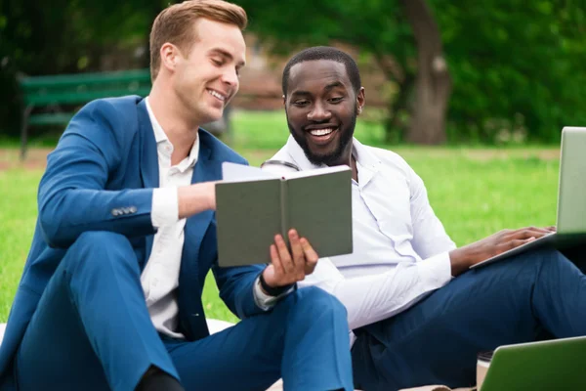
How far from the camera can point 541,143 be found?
977 inches

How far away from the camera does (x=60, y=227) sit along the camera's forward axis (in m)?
3.66

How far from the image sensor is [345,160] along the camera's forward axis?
491cm

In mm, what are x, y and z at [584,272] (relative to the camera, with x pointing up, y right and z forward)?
(-244, 927, 4553)

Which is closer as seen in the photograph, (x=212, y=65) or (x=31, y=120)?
(x=212, y=65)

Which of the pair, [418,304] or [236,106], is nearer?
[418,304]

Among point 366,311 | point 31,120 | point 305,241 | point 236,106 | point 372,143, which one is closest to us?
point 305,241

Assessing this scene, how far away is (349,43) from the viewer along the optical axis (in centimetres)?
2458

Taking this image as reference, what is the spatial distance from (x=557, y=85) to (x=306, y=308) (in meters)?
22.2

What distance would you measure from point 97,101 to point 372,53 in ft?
67.7

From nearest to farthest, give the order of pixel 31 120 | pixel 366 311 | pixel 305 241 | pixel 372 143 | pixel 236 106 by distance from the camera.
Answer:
pixel 305 241 < pixel 366 311 < pixel 31 120 < pixel 372 143 < pixel 236 106

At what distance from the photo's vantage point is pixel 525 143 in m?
24.5

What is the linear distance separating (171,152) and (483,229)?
6.28 metres

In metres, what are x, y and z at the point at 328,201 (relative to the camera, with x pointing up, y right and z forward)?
(-0.02, 0.09, 3.70)

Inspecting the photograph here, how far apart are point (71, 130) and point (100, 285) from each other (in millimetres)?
689

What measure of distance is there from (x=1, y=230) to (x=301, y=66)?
576 cm

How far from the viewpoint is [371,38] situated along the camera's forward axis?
79.4ft

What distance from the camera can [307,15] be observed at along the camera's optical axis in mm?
23854

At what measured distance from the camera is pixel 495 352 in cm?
392

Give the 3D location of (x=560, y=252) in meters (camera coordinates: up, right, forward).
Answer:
(-0.17, 0.80, 4.30)

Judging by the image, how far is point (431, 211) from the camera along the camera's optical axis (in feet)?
16.5

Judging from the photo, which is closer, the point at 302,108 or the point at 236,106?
the point at 302,108

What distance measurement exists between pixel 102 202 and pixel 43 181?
0.97ft
